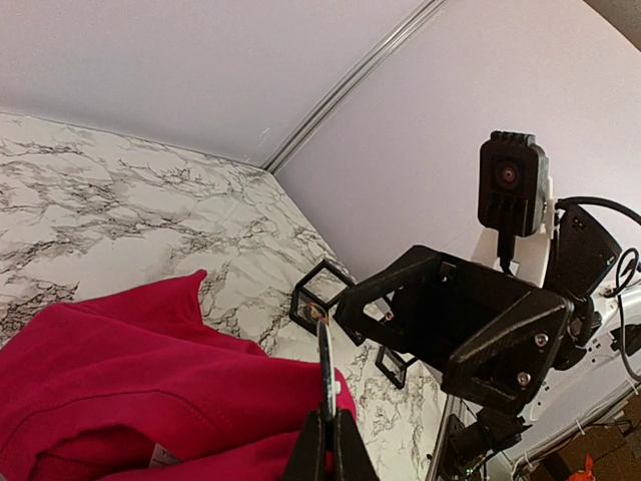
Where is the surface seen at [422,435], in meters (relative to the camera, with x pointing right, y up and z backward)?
(0.160, -0.314, -0.492)

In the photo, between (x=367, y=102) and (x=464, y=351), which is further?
(x=367, y=102)

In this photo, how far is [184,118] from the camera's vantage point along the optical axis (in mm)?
567

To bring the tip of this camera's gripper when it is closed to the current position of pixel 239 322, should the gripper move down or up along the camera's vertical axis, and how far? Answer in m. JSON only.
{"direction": "down", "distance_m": 0.037}

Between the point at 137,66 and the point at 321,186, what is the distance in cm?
52.8

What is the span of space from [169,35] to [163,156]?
206 millimetres

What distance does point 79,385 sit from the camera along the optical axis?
0.155m

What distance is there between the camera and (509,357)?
5.53 inches

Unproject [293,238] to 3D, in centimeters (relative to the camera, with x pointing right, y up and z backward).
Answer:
(-6.6, 1.7, -67.8)

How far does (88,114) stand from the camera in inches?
16.17

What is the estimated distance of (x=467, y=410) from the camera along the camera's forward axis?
0.674 meters

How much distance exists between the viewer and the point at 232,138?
70.7cm

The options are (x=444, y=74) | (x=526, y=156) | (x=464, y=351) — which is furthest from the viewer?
(x=444, y=74)

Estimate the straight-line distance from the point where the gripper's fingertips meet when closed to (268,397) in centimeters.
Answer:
4.1

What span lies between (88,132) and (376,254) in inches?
25.17

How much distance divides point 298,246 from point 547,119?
62.0cm

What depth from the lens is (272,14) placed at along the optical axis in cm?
49.6

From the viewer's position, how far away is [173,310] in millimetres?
306

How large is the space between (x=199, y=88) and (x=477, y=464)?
852 millimetres

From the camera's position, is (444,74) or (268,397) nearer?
(268,397)

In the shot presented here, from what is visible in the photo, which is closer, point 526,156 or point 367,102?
point 526,156

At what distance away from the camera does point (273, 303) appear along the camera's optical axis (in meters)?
0.473

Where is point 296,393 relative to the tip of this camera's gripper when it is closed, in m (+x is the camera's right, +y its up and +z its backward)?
(-0.012, -0.003, -0.030)

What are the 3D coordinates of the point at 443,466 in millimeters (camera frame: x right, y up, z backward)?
(188, -352, -446)

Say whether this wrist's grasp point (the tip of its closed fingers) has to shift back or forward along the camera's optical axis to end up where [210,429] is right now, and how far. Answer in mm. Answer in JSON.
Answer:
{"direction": "forward", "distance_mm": 31}

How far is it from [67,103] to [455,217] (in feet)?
2.510

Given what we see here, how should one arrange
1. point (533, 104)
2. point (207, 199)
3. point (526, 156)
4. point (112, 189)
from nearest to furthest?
point (526, 156) → point (112, 189) → point (207, 199) → point (533, 104)
